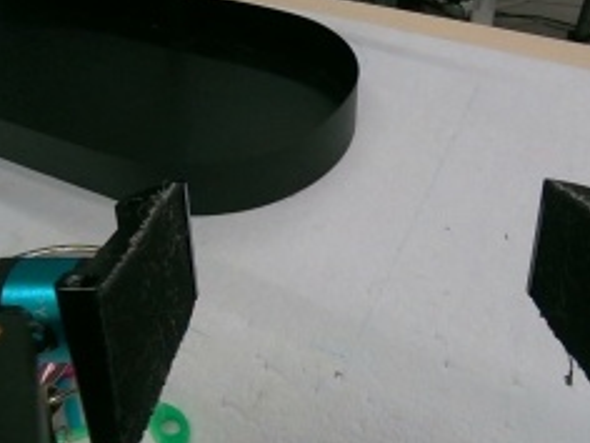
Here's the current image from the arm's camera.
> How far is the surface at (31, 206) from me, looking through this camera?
About 0.261 meters
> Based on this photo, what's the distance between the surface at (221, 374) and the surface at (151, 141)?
About 0.148 meters
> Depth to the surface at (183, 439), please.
About 0.173 meters
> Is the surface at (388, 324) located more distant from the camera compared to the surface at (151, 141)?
Nope
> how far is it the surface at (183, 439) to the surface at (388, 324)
About 0.084 meters
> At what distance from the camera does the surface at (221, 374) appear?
About 0.193 meters
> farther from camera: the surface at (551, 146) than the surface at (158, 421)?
Yep
